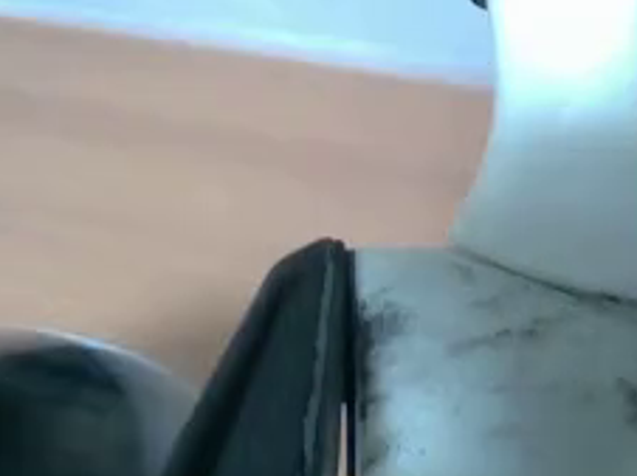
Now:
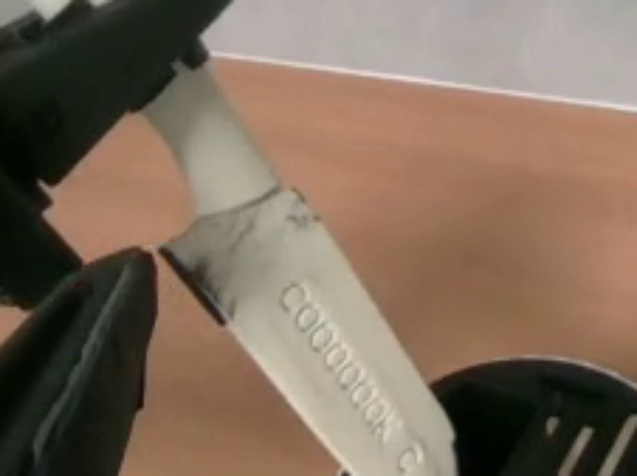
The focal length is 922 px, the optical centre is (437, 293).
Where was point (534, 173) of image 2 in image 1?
[108, 119]
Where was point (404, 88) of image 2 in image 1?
out of view
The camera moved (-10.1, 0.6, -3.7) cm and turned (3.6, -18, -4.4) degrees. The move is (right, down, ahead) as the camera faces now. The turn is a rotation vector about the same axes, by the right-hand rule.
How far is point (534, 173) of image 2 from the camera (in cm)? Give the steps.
Match in image 1: (108, 119)
Lens distortion: small
With the camera's turn undone = (108, 119) rotated by (-3.6, 18, 4.4) degrees = (423, 174)
Disparity in x = 423 − 534 = -111 px
Pixels from centre = 423 − 437 = -14 px
Depth = (focal length × move right − pixels from centre × move ahead) / disparity = (922 × (-10.1) − (-14) × (-3.7)) / (-111) = (-9312.2 − 51.8) / (-111) = -9364 / (-111) = 84.4 cm
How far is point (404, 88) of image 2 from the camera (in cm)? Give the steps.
Match in image 1: out of view, so can't triangulate
Estimated depth ≈ 98.8 cm
